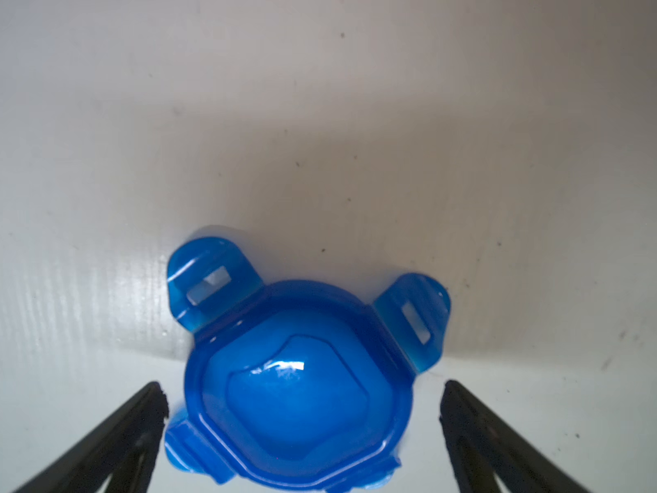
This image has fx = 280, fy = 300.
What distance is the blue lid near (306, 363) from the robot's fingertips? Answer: roughly 1.3 cm
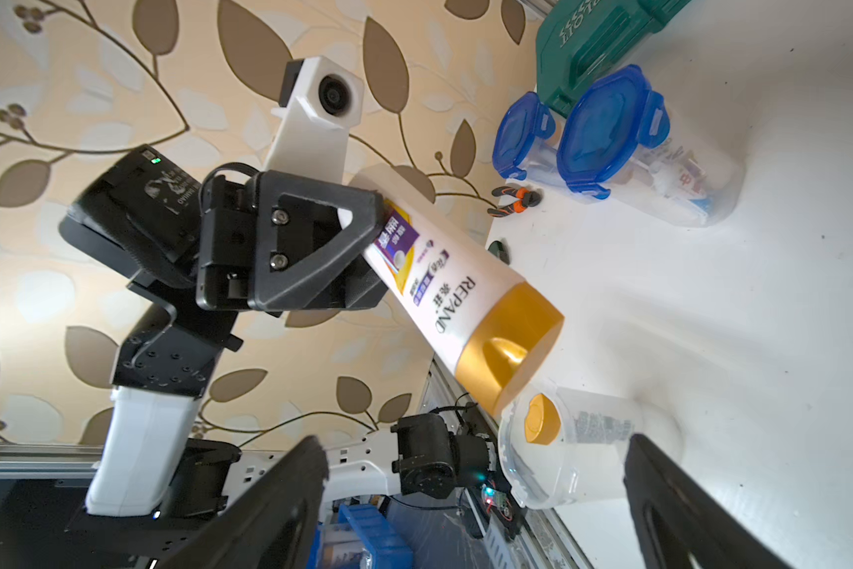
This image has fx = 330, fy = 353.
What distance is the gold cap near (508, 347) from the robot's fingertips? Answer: roughly 3.4 cm
